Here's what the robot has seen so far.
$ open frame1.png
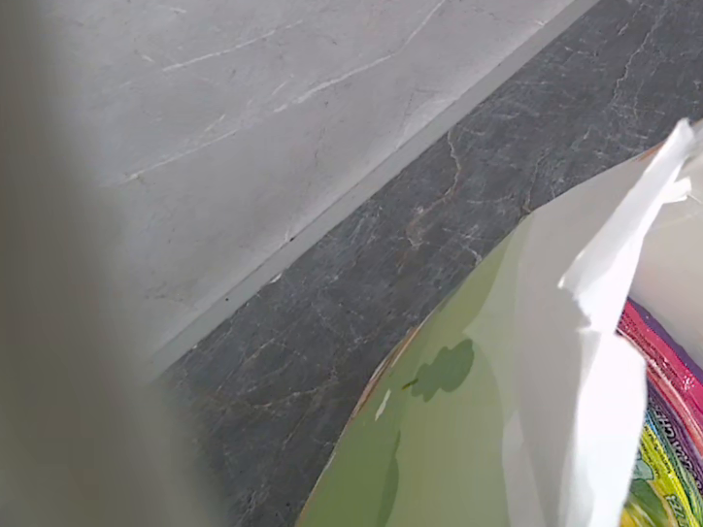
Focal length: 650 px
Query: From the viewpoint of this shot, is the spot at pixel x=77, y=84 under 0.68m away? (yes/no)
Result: Yes
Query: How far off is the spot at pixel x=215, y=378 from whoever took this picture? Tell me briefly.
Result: Estimated at 0.477m.
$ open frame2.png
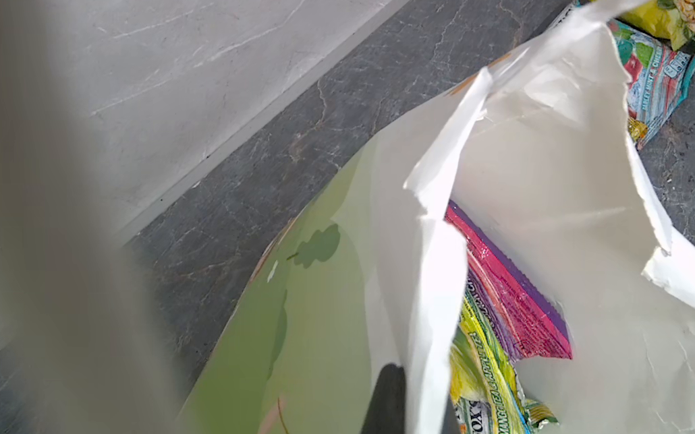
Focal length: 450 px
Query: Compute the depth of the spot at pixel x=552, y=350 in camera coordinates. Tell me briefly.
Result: Estimated at 0.256m.
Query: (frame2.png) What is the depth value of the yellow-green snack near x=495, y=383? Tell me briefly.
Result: Depth: 0.253m.
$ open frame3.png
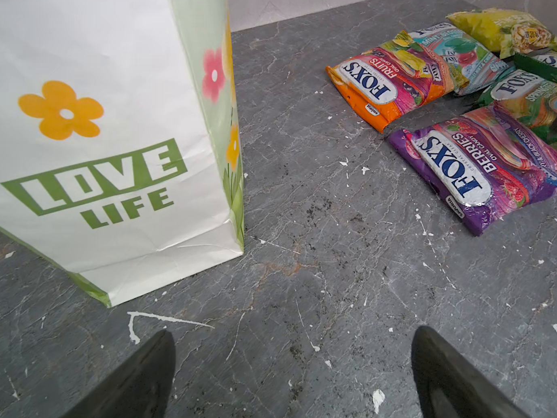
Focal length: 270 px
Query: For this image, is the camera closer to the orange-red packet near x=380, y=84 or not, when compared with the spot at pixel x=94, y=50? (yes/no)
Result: No
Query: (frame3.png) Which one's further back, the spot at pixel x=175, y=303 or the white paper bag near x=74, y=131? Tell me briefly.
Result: the spot at pixel x=175, y=303
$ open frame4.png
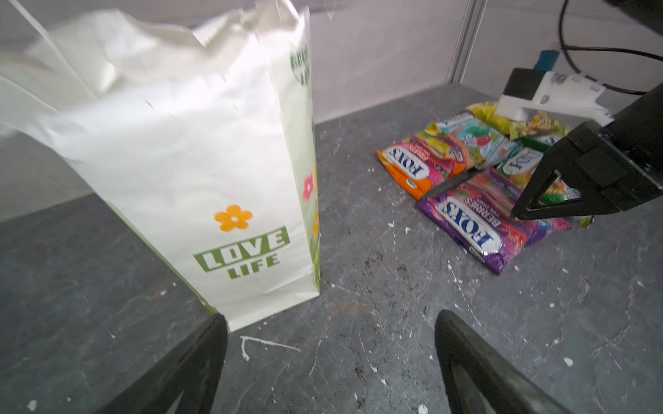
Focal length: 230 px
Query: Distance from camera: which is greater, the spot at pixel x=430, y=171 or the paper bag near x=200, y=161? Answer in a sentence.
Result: It would be the spot at pixel x=430, y=171.
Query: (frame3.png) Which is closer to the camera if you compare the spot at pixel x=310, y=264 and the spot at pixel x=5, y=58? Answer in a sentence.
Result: Pretty sure it's the spot at pixel x=5, y=58.
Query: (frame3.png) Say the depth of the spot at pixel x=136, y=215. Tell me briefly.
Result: About 0.165m from the camera.
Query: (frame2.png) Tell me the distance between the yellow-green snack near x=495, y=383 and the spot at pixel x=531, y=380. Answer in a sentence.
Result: I'd say 0.039m.
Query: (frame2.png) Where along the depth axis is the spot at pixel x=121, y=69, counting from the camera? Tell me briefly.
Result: Roughly 0.408m from the viewpoint.
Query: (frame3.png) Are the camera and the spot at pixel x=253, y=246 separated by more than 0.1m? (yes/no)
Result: Yes
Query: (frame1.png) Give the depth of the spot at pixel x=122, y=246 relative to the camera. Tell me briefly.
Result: 0.478m, roughly.
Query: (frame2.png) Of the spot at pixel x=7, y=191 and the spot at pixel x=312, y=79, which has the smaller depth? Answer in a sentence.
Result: The spot at pixel x=7, y=191 is nearer the lens.
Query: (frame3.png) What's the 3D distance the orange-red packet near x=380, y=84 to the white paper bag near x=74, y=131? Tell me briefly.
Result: Approximately 0.331m.
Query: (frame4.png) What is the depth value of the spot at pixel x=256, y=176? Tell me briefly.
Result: Approximately 0.158m.
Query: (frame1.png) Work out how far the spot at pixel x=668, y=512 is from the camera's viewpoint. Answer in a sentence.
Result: The spot at pixel x=668, y=512 sits about 0.228m away.
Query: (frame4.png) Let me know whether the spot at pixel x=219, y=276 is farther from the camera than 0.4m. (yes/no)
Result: No
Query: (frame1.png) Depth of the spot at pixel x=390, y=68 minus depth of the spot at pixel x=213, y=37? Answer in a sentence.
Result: The spot at pixel x=390, y=68 is 0.076m farther back.
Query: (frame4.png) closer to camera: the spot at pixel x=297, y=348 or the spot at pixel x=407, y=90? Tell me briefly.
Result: Closer: the spot at pixel x=297, y=348
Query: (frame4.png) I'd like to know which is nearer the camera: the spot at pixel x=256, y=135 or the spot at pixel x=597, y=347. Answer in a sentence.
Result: The spot at pixel x=256, y=135 is the nearer one.
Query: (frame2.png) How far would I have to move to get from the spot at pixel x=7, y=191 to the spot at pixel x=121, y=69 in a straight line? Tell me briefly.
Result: Straight line: 0.124m.
